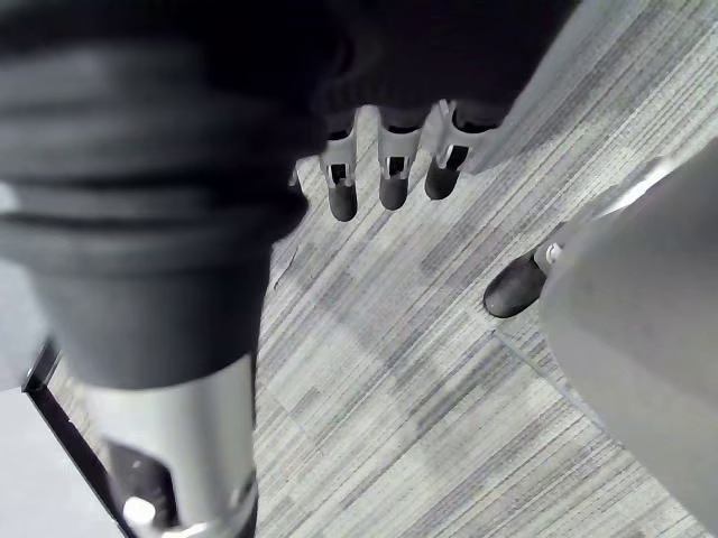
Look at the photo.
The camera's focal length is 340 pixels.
Measured from the camera, the point at [298, 473] is 73.7 cm away.
Measured from the camera, the point at [456, 327] is 61.2 cm away.
The 3D distance between the point at [438, 407] and the point at [160, 363] comes to 64.5 cm.
The point at [629, 110] sits 50.9 cm from the camera.
Between the point at [279, 507] and the point at [438, 407], the one closer to the camera is the point at [438, 407].
Comparing the point at [371, 460] and the point at [160, 363], the more distant object is the point at [371, 460].
